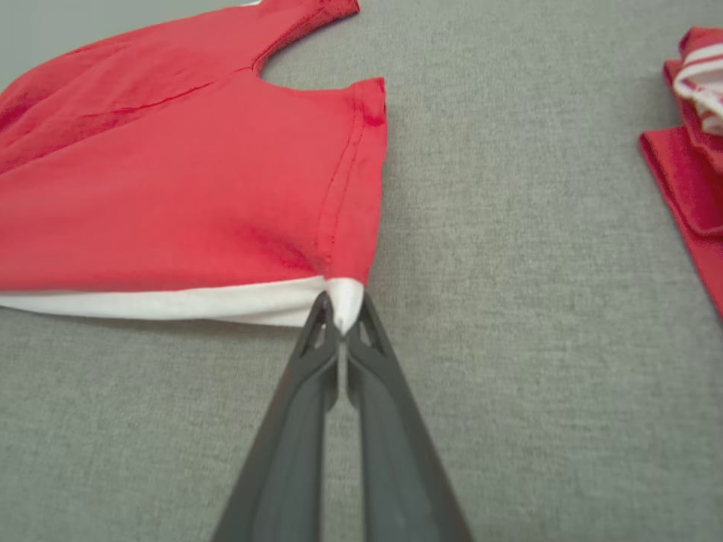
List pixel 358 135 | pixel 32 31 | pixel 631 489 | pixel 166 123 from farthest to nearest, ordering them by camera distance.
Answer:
pixel 32 31 > pixel 166 123 > pixel 358 135 > pixel 631 489

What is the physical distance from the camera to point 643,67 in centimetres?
19.0

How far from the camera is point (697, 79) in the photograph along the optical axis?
5.83 inches

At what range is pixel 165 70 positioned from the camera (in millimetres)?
247

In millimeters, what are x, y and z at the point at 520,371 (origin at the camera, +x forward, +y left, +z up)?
(133, -55, -35)

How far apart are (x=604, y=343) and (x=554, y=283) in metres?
0.026

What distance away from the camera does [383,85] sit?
201 mm

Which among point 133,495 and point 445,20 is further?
point 445,20

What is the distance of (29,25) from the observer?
603 millimetres

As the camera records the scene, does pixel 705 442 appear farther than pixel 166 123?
No

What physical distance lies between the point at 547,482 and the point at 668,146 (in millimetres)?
138

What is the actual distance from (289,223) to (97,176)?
135 millimetres

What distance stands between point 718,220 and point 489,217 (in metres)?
0.077

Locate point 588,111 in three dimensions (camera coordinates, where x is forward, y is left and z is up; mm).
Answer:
(180, -106, 75)

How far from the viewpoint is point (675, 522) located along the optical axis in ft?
0.362

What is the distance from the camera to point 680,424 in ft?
0.392

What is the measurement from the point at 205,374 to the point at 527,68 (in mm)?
222

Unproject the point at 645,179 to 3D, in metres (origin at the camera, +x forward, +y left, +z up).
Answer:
(0.158, -0.115, 0.037)

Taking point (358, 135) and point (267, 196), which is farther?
point (358, 135)

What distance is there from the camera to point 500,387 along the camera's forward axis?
0.132 m

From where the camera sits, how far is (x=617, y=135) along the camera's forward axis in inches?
6.73

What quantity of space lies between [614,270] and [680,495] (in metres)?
0.073

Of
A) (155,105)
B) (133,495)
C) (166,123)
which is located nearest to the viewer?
(133,495)
